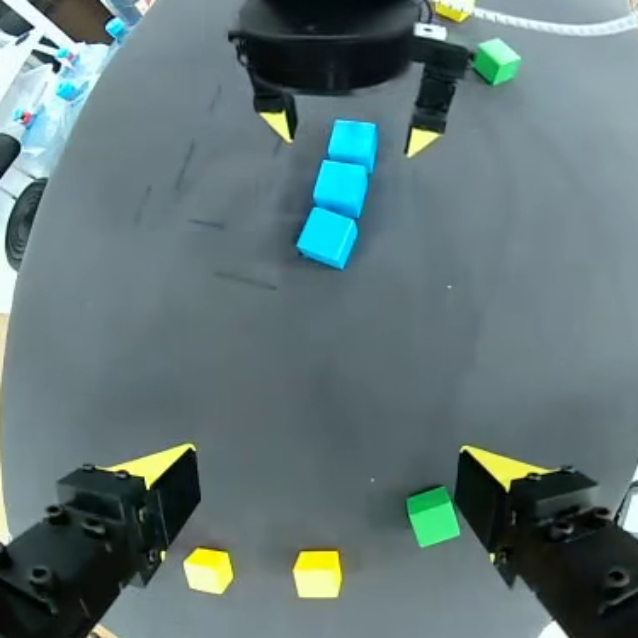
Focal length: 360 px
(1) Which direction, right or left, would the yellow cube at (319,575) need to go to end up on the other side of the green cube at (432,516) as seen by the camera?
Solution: right
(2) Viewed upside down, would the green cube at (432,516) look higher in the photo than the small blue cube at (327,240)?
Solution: yes
